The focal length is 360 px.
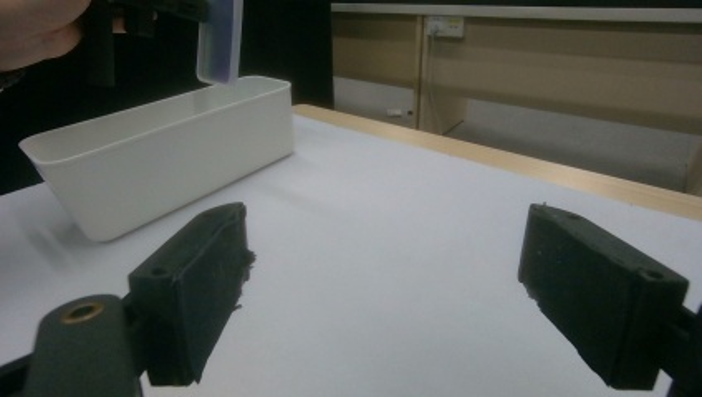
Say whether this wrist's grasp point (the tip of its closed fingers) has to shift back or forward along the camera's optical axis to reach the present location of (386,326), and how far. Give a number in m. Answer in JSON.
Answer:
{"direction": "forward", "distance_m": 0.143}

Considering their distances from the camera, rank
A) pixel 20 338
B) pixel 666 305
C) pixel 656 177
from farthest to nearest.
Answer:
pixel 656 177 > pixel 20 338 > pixel 666 305

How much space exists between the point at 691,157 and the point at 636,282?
2.316 meters

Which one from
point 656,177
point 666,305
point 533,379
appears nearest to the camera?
point 666,305

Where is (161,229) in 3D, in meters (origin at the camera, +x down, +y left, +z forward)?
(0.032, 0.194, 0.369)

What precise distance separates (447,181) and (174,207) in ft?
0.999

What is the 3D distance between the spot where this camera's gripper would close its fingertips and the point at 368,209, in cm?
26.7

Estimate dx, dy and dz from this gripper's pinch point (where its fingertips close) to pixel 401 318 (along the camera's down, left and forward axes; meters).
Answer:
(0.080, -0.028, 0.148)

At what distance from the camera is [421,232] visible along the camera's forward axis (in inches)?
13.47

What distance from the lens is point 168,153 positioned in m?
0.359

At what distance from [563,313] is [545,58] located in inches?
68.87

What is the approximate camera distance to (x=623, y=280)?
0.067 m

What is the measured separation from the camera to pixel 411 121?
93.45 inches

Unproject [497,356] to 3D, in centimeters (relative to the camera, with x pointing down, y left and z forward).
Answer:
(10.2, -9.5, 23.0)

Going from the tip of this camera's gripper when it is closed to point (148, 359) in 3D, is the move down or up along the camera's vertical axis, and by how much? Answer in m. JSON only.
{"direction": "down", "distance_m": 0.023}

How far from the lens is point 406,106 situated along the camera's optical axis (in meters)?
2.528

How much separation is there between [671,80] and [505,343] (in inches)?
62.79

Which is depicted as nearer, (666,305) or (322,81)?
(666,305)

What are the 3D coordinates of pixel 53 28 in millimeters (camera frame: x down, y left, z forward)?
(-143, 250, 302)

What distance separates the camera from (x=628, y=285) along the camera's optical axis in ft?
0.217

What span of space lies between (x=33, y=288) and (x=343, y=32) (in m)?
1.953

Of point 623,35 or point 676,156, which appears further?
point 676,156

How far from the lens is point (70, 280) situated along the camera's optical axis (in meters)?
0.313

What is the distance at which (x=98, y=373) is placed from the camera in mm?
47

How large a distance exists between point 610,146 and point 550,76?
2.508 ft

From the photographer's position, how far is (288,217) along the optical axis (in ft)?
1.227

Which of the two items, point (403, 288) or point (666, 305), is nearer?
point (666, 305)
